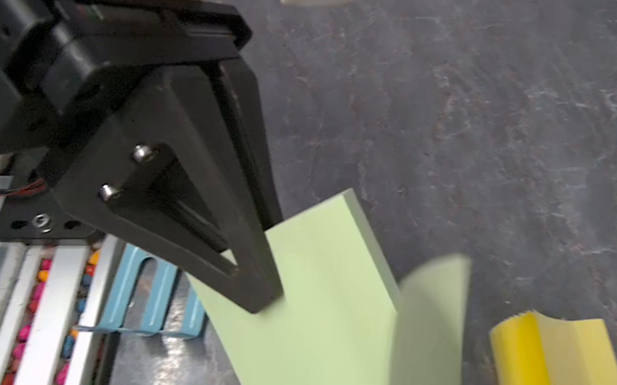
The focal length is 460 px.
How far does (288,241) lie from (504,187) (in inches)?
10.16

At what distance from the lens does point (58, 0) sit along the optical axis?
0.405 feet

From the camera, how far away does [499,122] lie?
0.38 metres

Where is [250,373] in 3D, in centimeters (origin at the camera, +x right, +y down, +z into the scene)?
(-1.9, 6.0, 16.4)

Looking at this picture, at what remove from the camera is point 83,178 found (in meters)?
0.15

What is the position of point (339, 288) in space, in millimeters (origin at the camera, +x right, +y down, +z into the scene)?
(11, 28, 142)

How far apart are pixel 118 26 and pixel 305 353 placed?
0.342 feet

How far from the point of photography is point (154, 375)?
296 mm

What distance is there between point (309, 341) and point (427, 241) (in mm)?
199

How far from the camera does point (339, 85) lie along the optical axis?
408 mm

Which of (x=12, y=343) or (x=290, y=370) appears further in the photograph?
(x=12, y=343)

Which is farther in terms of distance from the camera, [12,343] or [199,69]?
[12,343]

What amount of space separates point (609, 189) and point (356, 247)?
307 millimetres

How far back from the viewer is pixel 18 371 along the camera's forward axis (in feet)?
1.00

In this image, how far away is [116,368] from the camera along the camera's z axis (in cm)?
30.0

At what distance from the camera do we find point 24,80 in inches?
5.02

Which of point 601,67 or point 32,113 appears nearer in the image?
point 32,113
